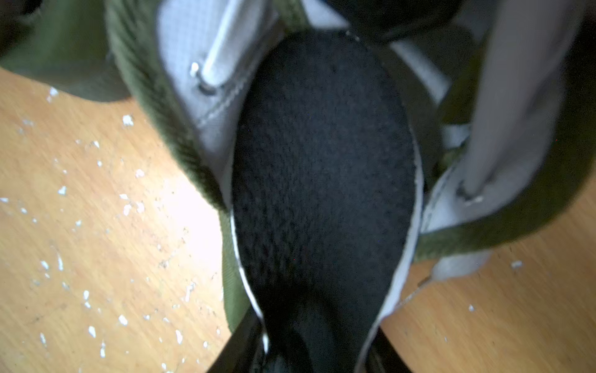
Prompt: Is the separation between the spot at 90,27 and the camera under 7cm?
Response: No.

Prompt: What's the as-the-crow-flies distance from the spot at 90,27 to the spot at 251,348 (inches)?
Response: Between the spot at 90,27 and the spot at 251,348, the distance is 7.1in.

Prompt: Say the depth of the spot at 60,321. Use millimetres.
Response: The camera sees the spot at 60,321 at a depth of 179mm.

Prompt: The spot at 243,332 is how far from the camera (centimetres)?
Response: In camera coordinates, the spot at 243,332 has a depth of 7.2cm.

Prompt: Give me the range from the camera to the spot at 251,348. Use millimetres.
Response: The spot at 251,348 sits 72mm from the camera.

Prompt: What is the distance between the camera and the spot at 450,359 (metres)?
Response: The spot at 450,359 is at a depth of 0.157m.

